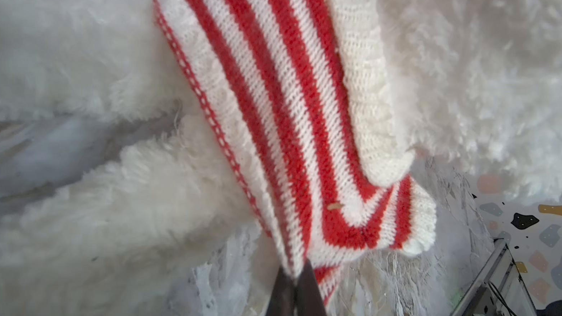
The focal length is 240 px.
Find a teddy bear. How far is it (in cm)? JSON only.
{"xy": [495, 38], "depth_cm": 7.8}
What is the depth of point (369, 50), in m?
0.093
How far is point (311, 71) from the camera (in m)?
0.090
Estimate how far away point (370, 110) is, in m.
0.094
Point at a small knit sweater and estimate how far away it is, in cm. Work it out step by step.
Location: (266, 14)
Edge pixels: (214, 132), (381, 47)
Span in pixels = √((381 − 214)² + (132 − 47)²) = 187 px
Actual span ≈ 7.2 cm
Depth = focal length × actual span ÷ span in pixels = 240 × 7.2 ÷ 187 = 9.2 cm
